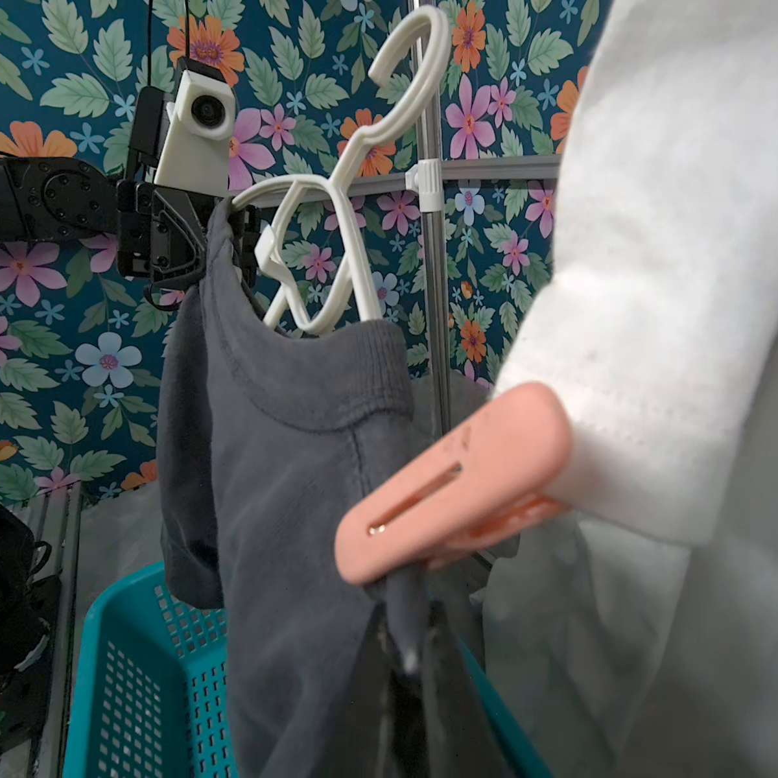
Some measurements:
Give the up/down error between the gripper's forward axis and the pin, measured in the wrist camera view. [meters] -> up 0.042
Give me the range from the camera to the pin. [meters] Leave out the unit. -> 0.072
